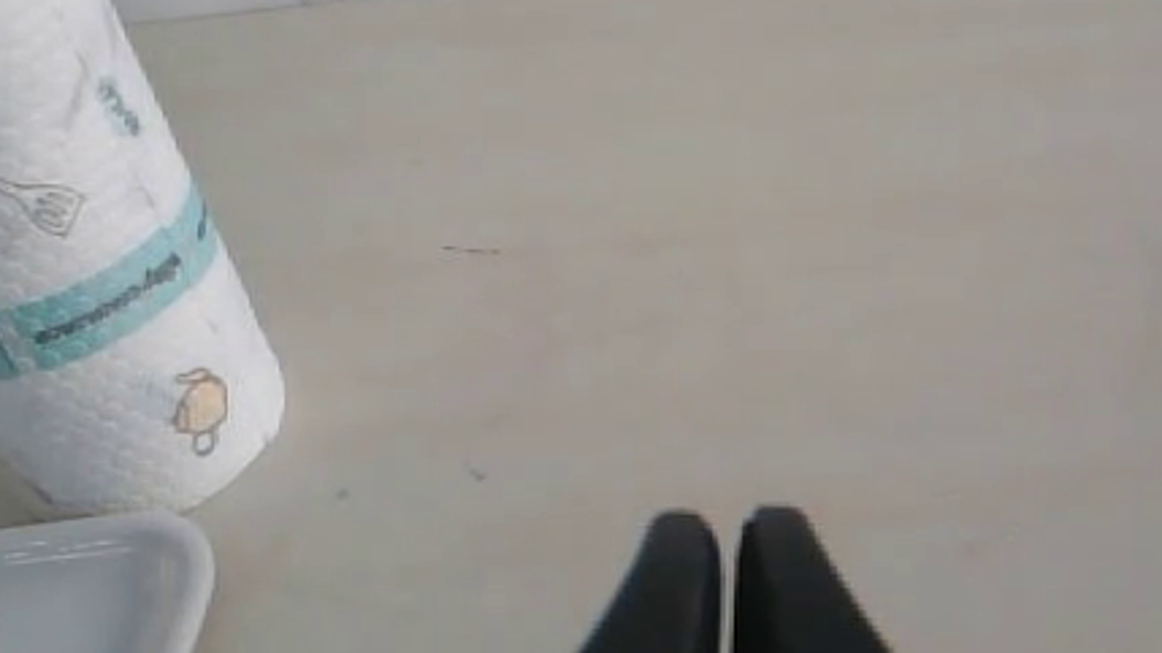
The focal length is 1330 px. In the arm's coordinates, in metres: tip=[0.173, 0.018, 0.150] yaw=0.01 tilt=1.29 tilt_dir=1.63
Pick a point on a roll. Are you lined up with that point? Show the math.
Roll: at (39, 172)
Where the gripper would land if it went straight down: below the picture
Offset right in the picture ≈ -0.180 m
Offset up in the picture ≈ 0.200 m
Picture right, in the arm's axes = (cos(yaw), sin(yaw)) = (cos(0.01), sin(0.01)) = (1.000, 0.010)
Picture up, in the arm's axes = (-sin(yaw), cos(yaw)) = (-0.010, 1.000)
Move = offset right · picture right + offset up · picture up = -0.180 · (1.000, 0.010) + 0.200 · (-0.010, 1.000) = (-0.182, 0.198) m
New position = tip + move = (0.173, 0.018) + (-0.182, 0.198) = (-0.009, 0.216) m
Distance to move = √((-0.182)² + 0.198²) = 0.269 m
Lined up (within 0.02 m)? 0.269 ≥ 0.02, so no
